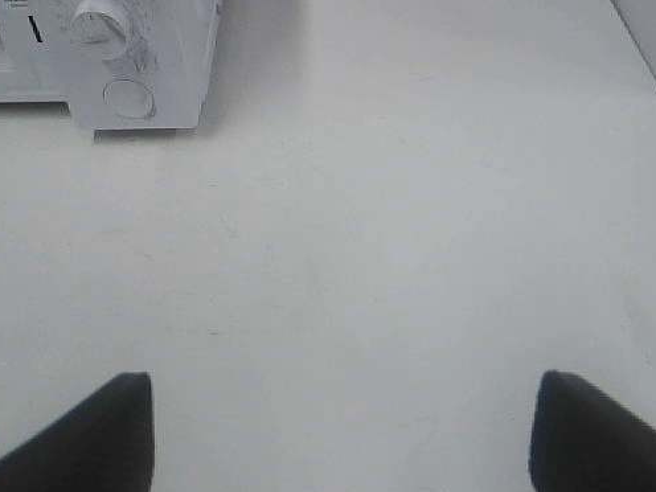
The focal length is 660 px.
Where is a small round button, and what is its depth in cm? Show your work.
Location: (128, 98)
Edges: (105, 99), (152, 99)
Span in the image = 152 - 105 = 47 px
Real span ~ 3.4 cm
Depth = focal length * real span / span in the image = 660 * 3.4 / 47 = 47.7 cm
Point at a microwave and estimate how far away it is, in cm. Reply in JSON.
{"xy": [109, 36], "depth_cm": 42.9}
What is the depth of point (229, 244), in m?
0.459
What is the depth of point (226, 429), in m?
0.374
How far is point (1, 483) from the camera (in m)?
0.079
